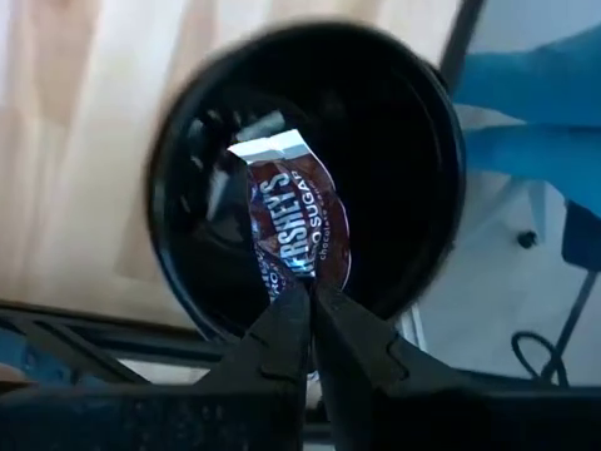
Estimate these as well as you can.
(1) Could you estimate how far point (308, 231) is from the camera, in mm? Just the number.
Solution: 108
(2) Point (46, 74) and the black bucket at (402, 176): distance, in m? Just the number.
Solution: 0.205
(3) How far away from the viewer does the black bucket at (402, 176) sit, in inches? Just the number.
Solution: 8.5
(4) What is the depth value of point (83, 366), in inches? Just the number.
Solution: 7.9
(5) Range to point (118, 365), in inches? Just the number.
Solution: 8.3
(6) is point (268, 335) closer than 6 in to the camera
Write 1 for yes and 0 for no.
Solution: 1
